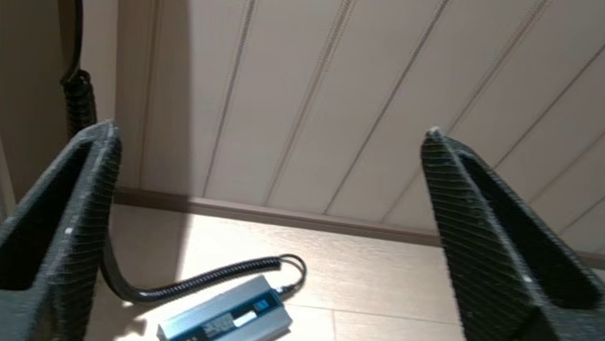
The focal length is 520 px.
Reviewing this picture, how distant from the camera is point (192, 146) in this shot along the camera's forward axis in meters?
0.848

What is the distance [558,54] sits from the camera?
2.305 feet

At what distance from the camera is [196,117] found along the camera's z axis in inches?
31.30

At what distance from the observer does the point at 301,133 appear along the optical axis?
83.9 cm

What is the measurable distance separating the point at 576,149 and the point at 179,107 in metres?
0.598

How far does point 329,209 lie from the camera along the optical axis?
998mm

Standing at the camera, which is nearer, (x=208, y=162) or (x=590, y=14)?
(x=590, y=14)

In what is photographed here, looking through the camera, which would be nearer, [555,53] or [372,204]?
[555,53]

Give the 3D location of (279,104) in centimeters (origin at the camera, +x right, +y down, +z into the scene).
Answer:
(-3.8, -9.9, 78.7)

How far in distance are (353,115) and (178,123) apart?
272 millimetres

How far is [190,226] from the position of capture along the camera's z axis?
99.0 centimetres

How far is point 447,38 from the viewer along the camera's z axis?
69.0 centimetres

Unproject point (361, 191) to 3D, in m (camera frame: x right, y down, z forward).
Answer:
(0.101, 0.037, 0.954)

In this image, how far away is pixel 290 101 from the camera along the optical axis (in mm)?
784

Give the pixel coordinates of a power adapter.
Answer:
(225,329)

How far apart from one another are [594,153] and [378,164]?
12.37 inches

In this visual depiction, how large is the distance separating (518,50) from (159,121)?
1.683ft
